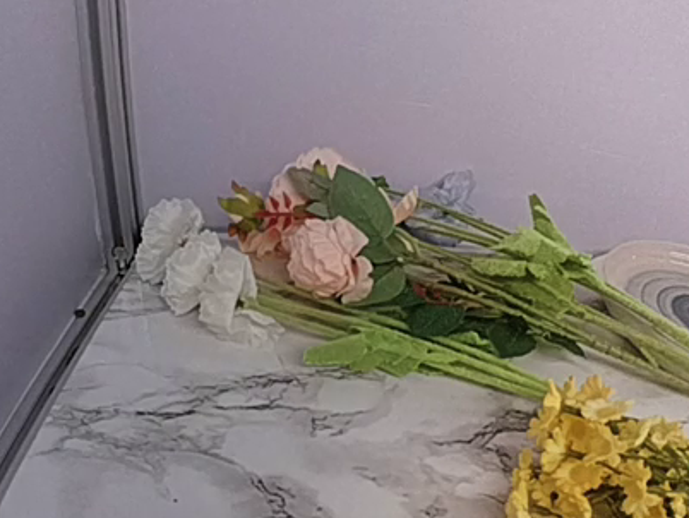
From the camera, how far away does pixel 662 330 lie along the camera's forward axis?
1.021 ft

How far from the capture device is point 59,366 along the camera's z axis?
30.9 centimetres

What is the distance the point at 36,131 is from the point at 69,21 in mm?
99

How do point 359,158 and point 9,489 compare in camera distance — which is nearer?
point 9,489

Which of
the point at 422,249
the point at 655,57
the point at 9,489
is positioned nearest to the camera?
the point at 9,489

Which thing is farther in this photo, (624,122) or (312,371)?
(624,122)

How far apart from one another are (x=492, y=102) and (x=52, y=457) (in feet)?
1.294

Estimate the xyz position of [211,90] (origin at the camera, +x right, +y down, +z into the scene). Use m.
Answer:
(-0.104, -0.137, 0.445)

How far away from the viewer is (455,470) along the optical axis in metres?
0.255

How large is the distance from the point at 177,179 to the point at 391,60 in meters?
0.204

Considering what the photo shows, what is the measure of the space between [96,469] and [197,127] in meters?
0.303

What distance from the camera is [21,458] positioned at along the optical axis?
0.782ft

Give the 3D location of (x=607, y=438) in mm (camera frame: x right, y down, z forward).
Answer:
(100, 64, 194)

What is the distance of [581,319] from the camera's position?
1.108 ft

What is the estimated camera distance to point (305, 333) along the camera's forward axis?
34.1 cm

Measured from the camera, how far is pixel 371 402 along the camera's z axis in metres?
0.293

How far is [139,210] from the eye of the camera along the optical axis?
0.489 m

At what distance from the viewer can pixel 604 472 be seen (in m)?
0.195

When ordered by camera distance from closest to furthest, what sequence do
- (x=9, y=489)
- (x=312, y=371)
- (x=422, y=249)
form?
(x=9, y=489), (x=312, y=371), (x=422, y=249)

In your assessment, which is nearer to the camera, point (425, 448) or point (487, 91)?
point (425, 448)

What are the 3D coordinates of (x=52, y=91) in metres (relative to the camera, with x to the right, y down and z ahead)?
(-0.206, -0.126, 0.370)

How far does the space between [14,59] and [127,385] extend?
0.730 feet

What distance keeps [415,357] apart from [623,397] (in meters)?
0.130
